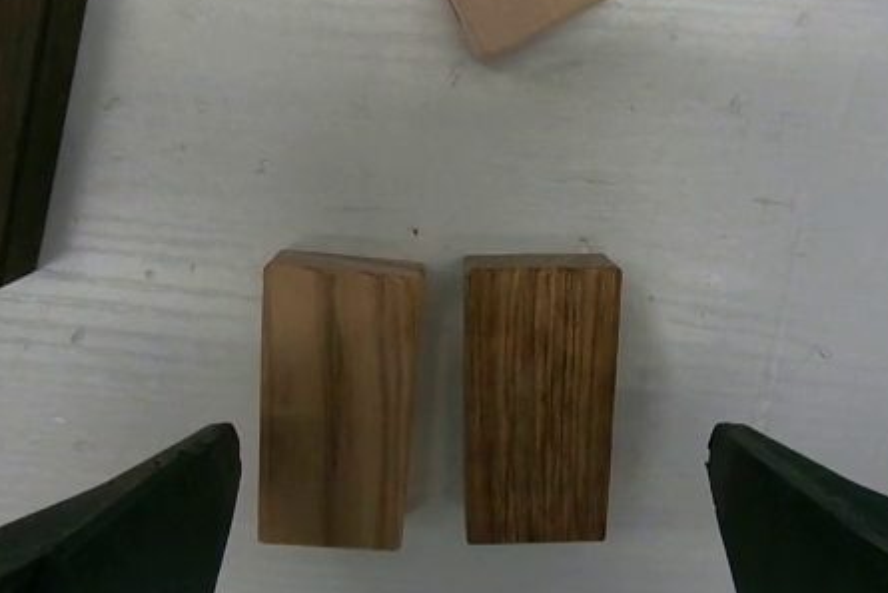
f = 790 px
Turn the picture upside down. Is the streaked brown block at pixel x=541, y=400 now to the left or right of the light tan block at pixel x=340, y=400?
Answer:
left
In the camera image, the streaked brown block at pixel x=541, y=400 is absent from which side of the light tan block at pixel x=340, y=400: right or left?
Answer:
left
